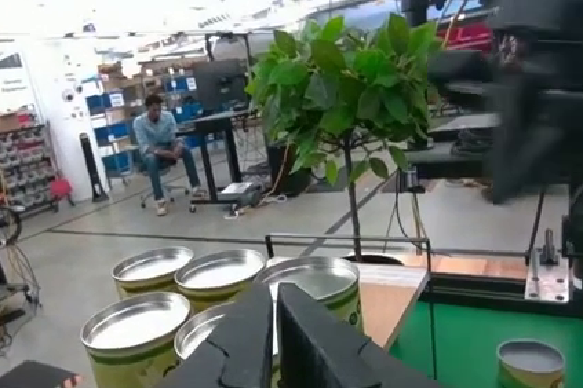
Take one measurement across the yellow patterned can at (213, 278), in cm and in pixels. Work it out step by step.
Real span: about 6.6 cm
Edges: (180, 291), (265, 259)
Apparent span = sqrt((265 - 180)^2 + (291 - 259)^2) = 91 px
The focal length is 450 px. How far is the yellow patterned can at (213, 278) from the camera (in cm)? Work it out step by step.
Depth = focal length * real span / apparent span = 450 * 6.6 / 91 = 32.6 cm
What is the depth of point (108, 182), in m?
5.638
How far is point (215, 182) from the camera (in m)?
4.792
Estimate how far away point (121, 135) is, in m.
5.560
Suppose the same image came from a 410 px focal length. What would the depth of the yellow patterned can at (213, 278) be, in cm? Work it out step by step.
Depth = focal length * real span / apparent span = 410 * 6.6 / 91 = 29.7 cm
